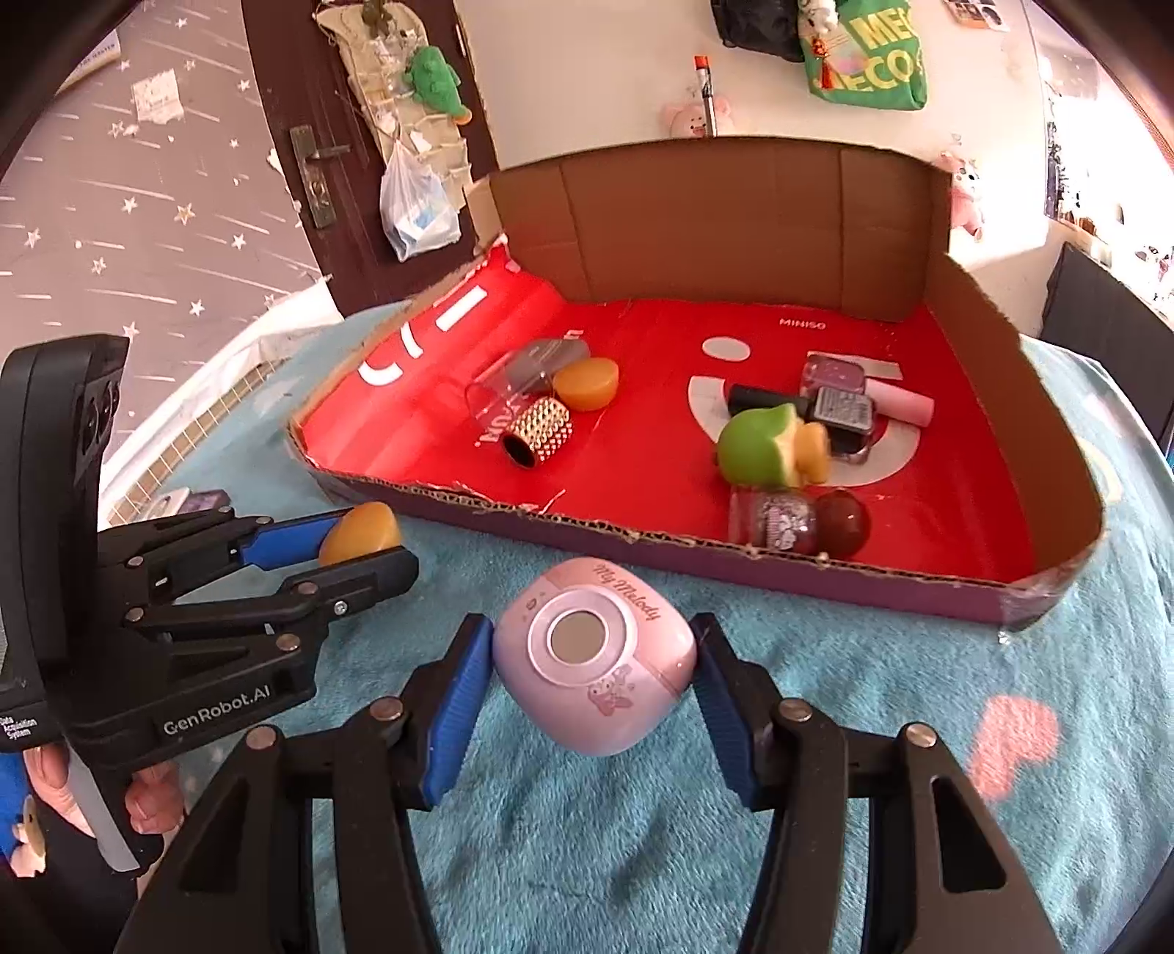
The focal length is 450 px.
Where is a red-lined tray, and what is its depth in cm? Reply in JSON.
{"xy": [939, 494], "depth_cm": 16.3}
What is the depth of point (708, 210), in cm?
26.9
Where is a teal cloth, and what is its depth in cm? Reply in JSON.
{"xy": [548, 849], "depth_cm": 11.1}
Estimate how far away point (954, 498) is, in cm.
15.7
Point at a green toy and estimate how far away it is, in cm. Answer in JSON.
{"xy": [764, 445], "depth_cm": 16.4}
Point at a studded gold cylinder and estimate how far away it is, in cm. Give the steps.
Pixel: (540, 428)
Edges: (510, 457), (566, 407)
Size in the image = sqrt((566 - 510)^2 + (457 - 407)^2) = 75 px
Physical size: about 3.7 cm
Distance = focal length * physical size / size in the image = 450 * 3.7 / 75 = 22.2 cm
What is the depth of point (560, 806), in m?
0.121
